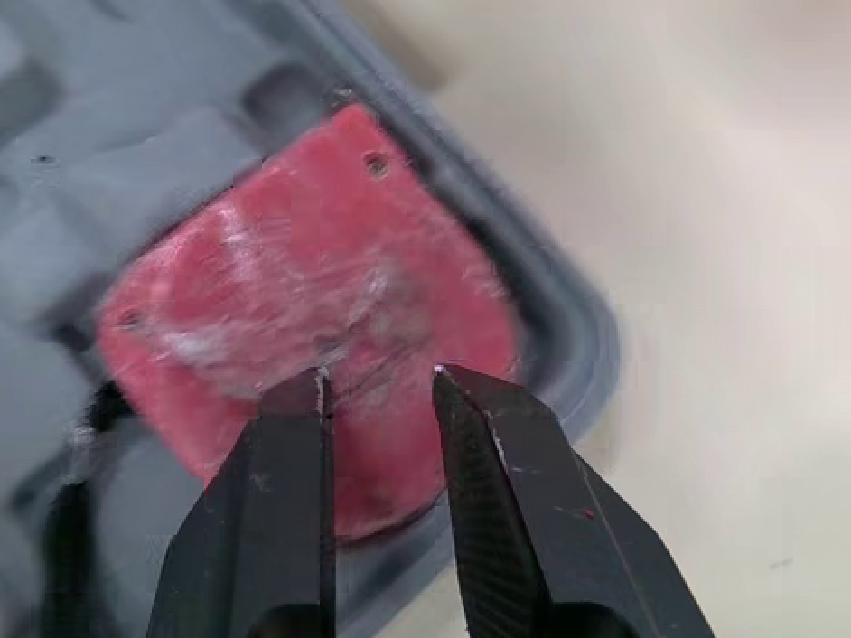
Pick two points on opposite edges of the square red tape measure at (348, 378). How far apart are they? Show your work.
True span ≈ 5.5 cm
Endpoints: (206, 206), (439, 487)
Apparent span = √((439 - 206)² + (487 - 206)²) = 365 px
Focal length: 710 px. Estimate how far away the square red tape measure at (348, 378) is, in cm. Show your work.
Distance = focal length × true span / apparent span = 710 × 5.5 / 365 = 10.7 cm
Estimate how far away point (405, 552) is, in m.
0.11
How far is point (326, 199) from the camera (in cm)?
10.7
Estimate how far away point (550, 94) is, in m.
0.13
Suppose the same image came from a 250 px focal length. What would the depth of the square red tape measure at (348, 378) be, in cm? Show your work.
Distance = focal length × true span / apparent span = 250 × 5.5 / 365 = 3.8 cm
